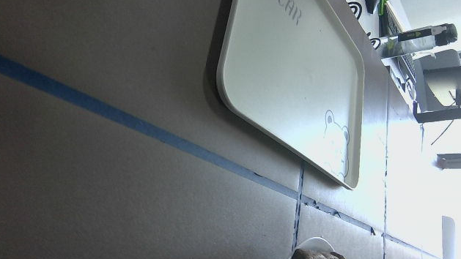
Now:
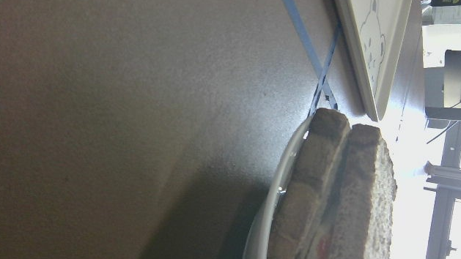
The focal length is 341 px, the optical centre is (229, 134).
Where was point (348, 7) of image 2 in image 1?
[304, 156]
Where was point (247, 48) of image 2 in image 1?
[251, 224]
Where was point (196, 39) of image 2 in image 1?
[228, 241]
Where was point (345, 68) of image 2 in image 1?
[316, 176]
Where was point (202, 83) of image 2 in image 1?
[235, 256]
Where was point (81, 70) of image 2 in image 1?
out of view
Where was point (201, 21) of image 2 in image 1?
[229, 232]
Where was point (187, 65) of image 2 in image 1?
[227, 254]
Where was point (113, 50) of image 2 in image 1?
out of view
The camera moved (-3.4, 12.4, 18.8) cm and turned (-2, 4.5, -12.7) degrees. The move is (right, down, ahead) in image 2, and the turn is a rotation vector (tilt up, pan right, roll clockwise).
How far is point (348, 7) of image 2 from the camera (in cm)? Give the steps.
Match in image 1: (304, 156)
Lens distortion: small
Without the rotation = (304, 156) rotated by (2, -4.5, 12.7) degrees = (271, 157)
Parallax in y = 157 - 7 = 150 px
Pixels from centre = 157 - 134 = 23 px
Depth = (focal length × move down - pixels from centre × move ahead) / parallax = (341 × 12.4 - 23 × 18.8) / 150 = (4228.4 - 432.4) / 150 = 3796 / 150 = 25.3 cm
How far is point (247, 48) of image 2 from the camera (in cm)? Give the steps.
Match in image 1: (251, 224)
Lens distortion: small
Without the rotation = (251, 224) rotated by (2, -4.5, 12.7) degrees = (205, 211)
Parallax in y = 211 - 48 = 163 px
Pixels from centre = 211 - 134 = 77 px
Depth = (focal length × move down - pixels from centre × move ahead) / parallax = (341 × 12.4 - 77 × 18.8) / 163 = (4228.4 - 1447.6) / 163 = 2780.8 / 163 = 17.1 cm
